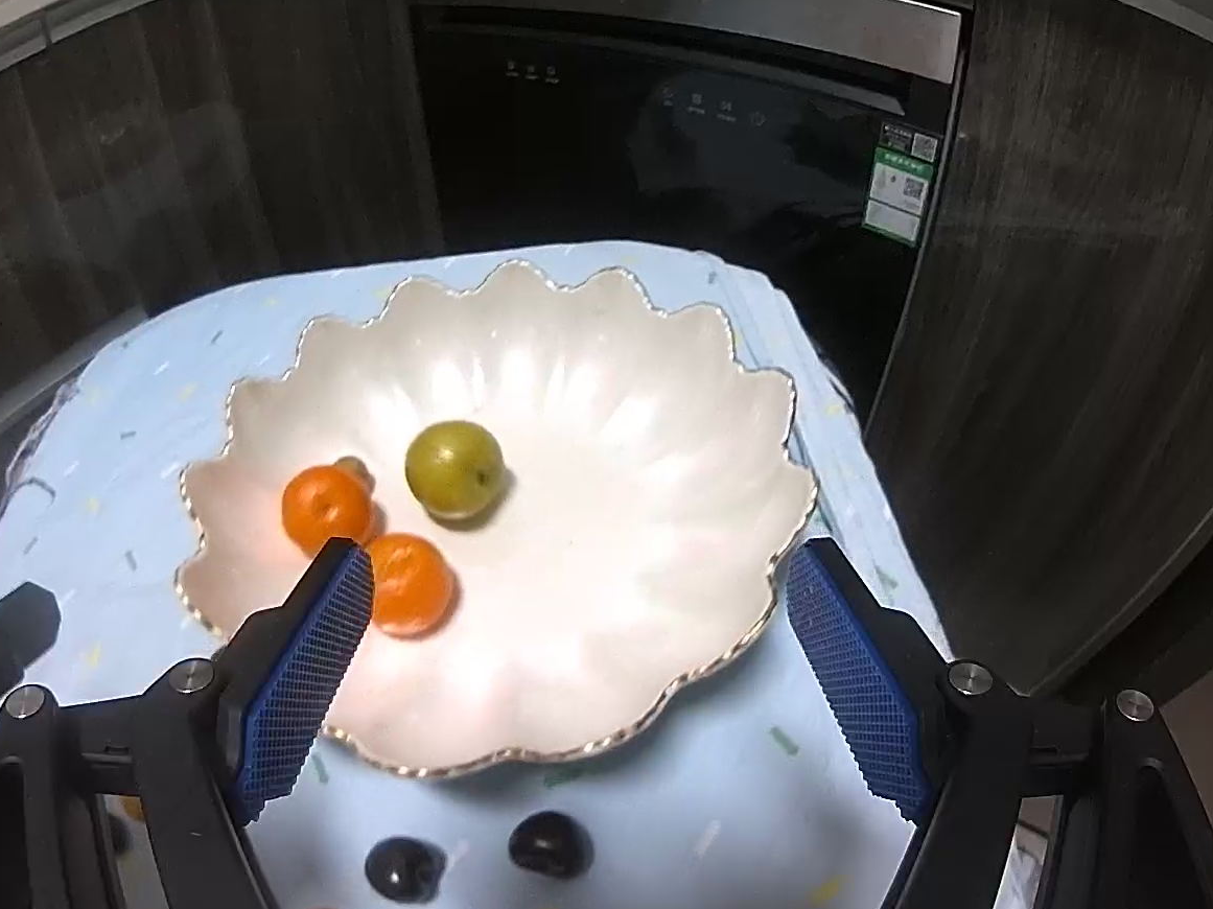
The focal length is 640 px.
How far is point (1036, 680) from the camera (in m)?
0.491
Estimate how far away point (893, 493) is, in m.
0.531
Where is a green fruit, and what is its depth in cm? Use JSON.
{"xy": [457, 473], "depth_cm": 28.8}
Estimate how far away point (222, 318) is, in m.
0.469
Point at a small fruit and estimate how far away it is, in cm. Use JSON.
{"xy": [323, 502], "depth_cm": 27.7}
